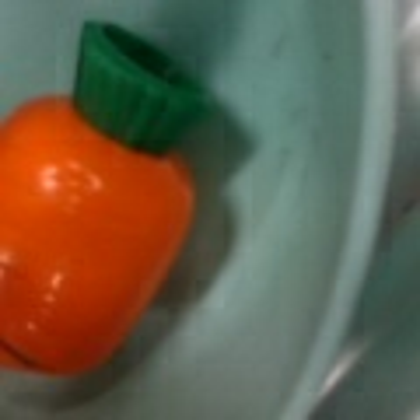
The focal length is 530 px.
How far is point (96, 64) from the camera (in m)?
0.070
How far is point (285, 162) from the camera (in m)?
0.089
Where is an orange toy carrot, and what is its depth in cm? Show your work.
Pixel: (96, 211)
Edges: (72, 371), (114, 27)
Span in the image = sqrt((114 - 72)^2 + (371 - 27)^2) = 347 px
True span ≈ 5.3 cm
Distance = focal length * true span / span in the image = 530 * 5.3 / 347 = 8.1 cm
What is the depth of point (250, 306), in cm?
8.5
